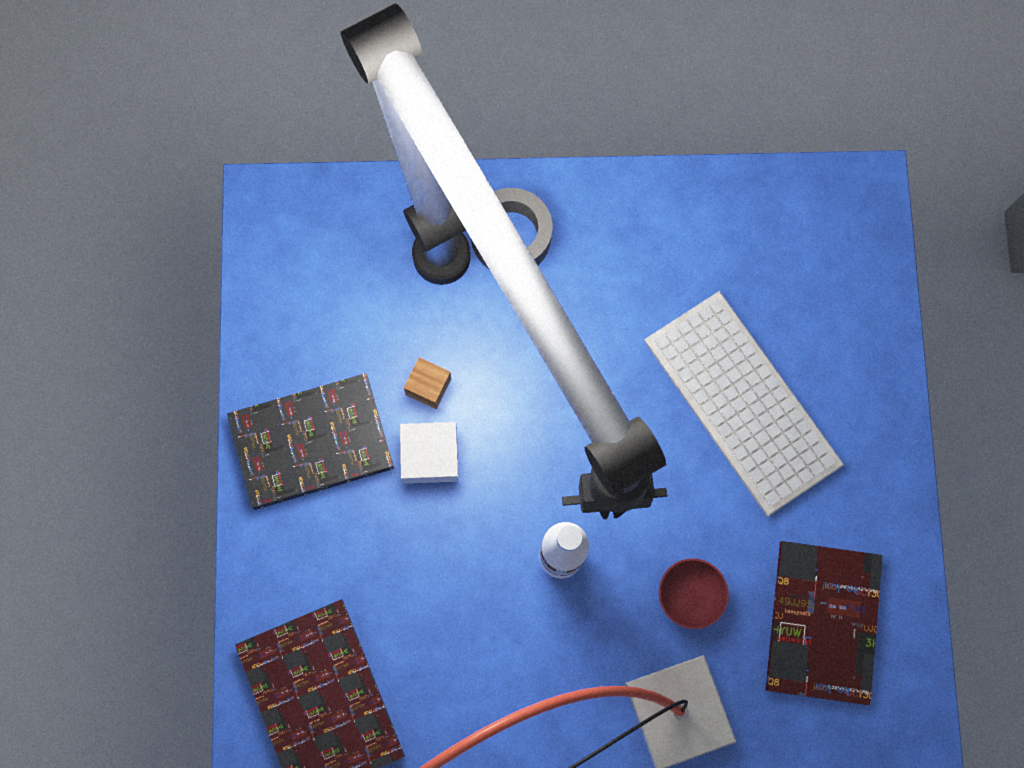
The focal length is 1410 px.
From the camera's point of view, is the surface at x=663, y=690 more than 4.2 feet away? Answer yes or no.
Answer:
yes
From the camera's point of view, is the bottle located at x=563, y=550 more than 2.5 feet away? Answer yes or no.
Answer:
yes
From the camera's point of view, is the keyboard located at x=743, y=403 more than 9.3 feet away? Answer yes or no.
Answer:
no
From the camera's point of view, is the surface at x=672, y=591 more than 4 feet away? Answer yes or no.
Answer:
yes
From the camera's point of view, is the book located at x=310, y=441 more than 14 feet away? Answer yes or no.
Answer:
no
